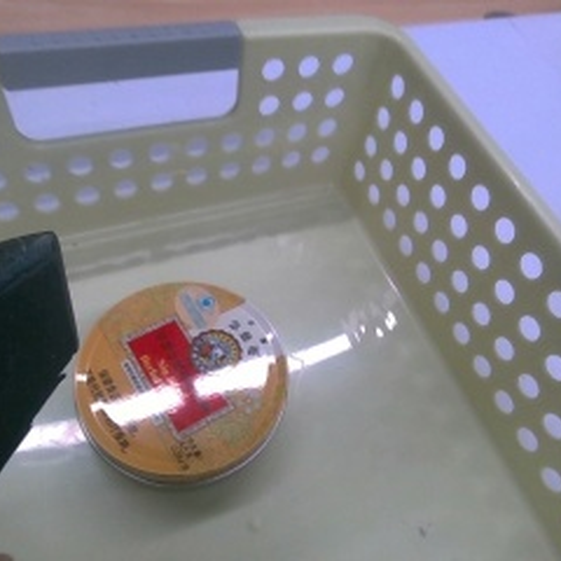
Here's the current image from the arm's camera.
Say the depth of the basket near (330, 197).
255 mm
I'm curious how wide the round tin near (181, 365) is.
68 mm
